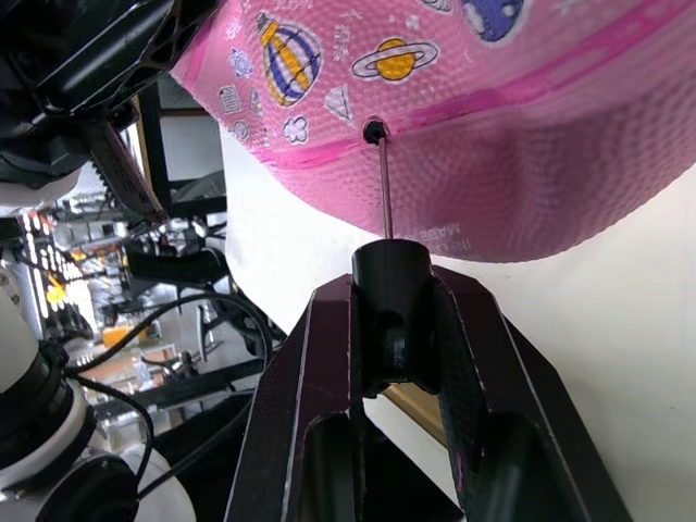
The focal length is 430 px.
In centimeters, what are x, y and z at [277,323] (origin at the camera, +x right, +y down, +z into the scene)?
(-7.7, 7.3, 46.0)

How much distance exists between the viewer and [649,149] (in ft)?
0.229

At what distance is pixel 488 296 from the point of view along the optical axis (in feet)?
0.258

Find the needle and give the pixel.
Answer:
(386,196)

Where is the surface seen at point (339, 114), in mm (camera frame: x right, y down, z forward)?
(-2, -38, 112)

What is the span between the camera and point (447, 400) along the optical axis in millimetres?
75

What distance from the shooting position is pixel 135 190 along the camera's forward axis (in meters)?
0.133

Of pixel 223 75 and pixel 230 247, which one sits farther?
pixel 230 247

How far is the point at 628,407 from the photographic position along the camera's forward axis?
0.482 ft

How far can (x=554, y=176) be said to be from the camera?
0.257 ft

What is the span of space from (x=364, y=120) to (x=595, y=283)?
10.5cm

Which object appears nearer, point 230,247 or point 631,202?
point 631,202

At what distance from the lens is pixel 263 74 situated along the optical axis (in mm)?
120

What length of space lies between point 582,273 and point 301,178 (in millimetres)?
107

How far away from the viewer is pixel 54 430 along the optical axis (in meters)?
0.223

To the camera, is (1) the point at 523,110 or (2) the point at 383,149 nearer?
(1) the point at 523,110

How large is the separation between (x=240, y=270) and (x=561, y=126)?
52.6 centimetres

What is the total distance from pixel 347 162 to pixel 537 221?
5.3 centimetres
